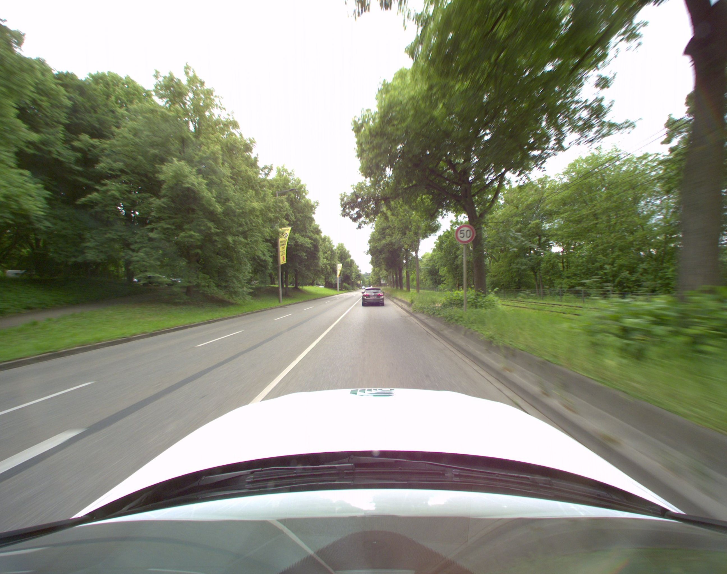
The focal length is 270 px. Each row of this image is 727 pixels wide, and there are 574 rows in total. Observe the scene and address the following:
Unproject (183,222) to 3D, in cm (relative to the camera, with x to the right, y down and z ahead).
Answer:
(-1095, -366, 1610)

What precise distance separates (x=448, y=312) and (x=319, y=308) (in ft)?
39.6

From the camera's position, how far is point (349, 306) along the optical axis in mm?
21236

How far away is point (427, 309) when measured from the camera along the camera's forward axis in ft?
39.7

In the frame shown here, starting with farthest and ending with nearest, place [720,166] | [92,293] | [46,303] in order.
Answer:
[92,293], [46,303], [720,166]

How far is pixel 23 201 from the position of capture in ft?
31.1

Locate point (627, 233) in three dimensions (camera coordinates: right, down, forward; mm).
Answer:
(19043, -3789, 20056)

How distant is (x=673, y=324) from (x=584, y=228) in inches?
1100

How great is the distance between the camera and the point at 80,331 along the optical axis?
9.21 metres

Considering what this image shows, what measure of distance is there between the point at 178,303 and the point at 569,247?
30.7 meters

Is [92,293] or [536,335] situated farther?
[92,293]

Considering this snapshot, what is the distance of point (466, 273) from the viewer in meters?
54.3

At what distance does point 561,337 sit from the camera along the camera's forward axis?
14.3 feet

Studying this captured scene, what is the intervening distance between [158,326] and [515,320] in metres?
12.3

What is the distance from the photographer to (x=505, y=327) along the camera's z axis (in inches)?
218

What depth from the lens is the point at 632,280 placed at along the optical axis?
19.4m

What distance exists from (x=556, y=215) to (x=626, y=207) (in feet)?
15.7

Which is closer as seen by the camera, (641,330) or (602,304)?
(641,330)

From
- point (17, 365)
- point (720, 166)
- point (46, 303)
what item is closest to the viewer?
point (720, 166)

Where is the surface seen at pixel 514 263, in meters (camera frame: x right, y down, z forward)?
(16.53, -2.47, 30.77)

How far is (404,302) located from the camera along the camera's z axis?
69.9ft

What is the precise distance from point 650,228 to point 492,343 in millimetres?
20161

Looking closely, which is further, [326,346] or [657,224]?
[657,224]
